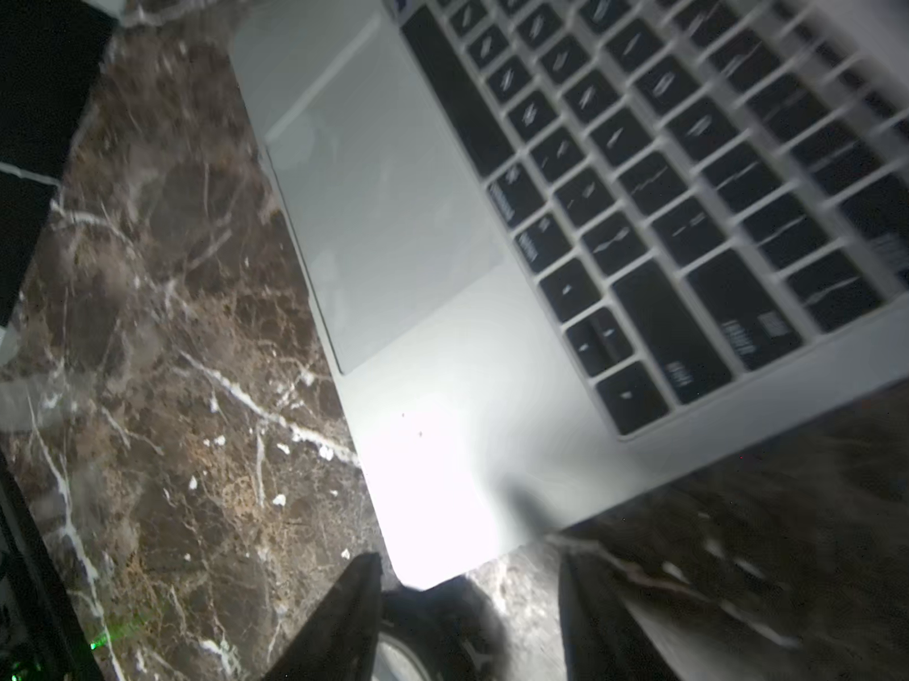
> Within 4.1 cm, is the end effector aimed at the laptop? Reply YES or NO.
NO
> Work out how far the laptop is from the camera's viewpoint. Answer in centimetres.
12.3 cm
